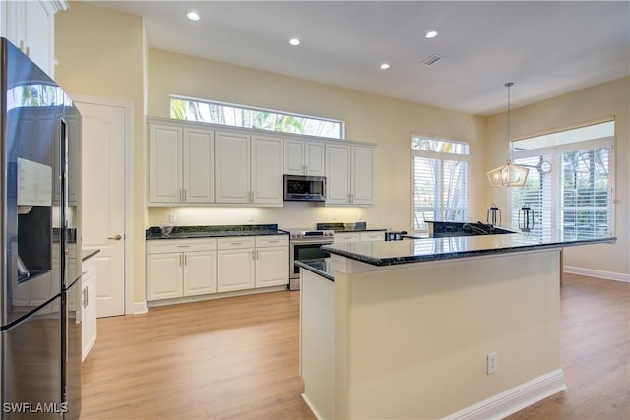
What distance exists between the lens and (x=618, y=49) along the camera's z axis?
4.29 meters

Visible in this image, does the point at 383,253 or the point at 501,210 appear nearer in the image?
the point at 383,253

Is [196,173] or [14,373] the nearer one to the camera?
[14,373]

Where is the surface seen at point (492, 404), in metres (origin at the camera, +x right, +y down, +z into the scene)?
(1.05, 1.16, 1.83)

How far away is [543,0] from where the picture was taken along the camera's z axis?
322cm

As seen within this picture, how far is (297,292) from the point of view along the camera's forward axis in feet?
15.0

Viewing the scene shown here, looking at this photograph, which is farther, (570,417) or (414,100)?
(414,100)

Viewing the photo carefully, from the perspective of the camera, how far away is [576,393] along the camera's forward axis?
2.07 meters

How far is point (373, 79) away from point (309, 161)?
6.19 ft

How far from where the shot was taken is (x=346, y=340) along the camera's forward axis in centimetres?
144

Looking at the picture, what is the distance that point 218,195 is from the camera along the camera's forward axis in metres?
4.36

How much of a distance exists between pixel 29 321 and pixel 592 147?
7.69 meters

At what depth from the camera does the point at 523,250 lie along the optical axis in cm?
171

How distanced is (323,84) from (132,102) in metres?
3.17

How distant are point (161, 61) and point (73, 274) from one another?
387cm

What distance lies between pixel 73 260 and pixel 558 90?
7628 millimetres

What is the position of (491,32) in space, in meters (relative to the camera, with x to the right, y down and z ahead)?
(2.20, -2.21, 3.84)

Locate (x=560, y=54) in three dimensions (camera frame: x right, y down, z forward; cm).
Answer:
(351, -222, 439)

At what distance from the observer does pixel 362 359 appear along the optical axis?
4.82 ft

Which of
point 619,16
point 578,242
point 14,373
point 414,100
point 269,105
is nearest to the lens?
point 14,373

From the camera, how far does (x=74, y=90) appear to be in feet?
11.1

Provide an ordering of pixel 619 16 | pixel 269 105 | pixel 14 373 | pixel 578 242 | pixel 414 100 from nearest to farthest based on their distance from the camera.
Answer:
pixel 14 373 → pixel 578 242 → pixel 619 16 → pixel 269 105 → pixel 414 100

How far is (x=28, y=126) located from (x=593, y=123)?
7599 mm
